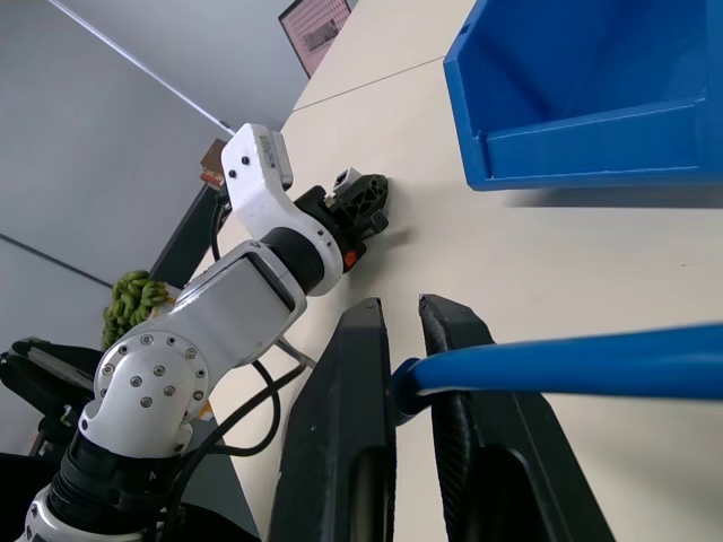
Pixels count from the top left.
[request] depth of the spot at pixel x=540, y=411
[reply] Its depth is about 6.4 centimeters.
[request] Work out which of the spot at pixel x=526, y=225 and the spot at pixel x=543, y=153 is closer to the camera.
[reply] The spot at pixel x=543, y=153, by the look of it.
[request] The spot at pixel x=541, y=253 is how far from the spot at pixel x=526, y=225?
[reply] Best guess: 2.2 centimeters.
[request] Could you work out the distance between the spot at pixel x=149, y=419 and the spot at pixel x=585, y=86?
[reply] About 29.3 centimeters apart.
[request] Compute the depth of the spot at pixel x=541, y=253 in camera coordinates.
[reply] I'd say 22.1 centimeters.
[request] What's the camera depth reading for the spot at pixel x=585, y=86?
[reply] The spot at pixel x=585, y=86 sits about 24.4 centimeters away.
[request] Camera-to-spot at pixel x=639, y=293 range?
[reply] Close to 17.7 centimeters.
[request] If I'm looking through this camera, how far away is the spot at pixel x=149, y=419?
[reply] Close to 22.6 centimeters.
